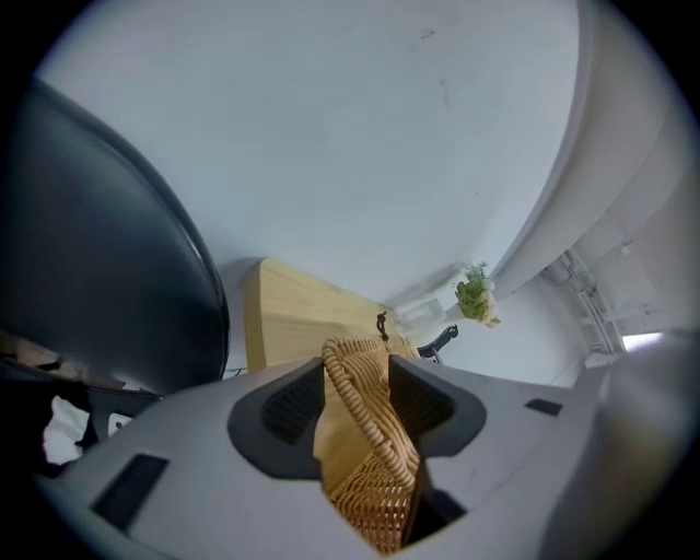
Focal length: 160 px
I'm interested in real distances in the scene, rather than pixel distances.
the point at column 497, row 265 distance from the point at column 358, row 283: 896 millimeters
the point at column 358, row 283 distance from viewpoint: 318 millimeters
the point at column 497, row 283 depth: 1068 millimeters
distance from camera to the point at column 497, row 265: 740 millimeters
